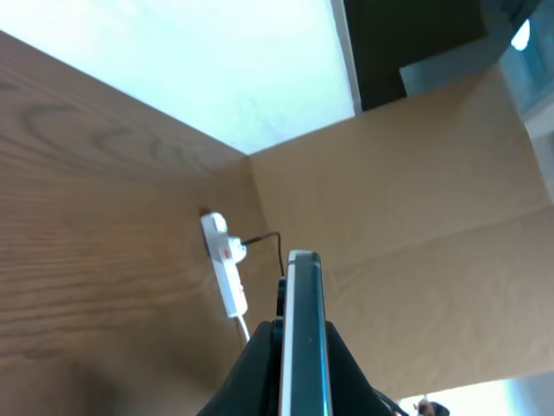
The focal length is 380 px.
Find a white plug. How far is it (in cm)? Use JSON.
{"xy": [227, 250], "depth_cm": 71.5}
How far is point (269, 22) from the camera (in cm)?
55.0
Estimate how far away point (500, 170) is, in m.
0.998
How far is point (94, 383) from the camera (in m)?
0.389
